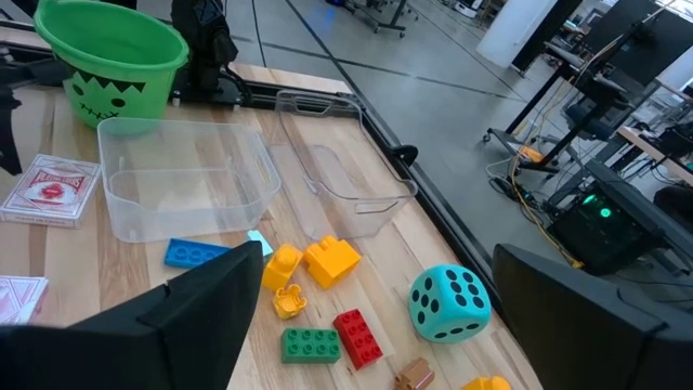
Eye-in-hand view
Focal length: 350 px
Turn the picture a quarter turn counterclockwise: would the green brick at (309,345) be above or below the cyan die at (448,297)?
below
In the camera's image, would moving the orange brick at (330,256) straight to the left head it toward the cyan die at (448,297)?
no
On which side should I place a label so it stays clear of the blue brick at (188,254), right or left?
right
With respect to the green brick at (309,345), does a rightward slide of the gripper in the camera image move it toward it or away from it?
away from it
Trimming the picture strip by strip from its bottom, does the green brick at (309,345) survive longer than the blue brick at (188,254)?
no
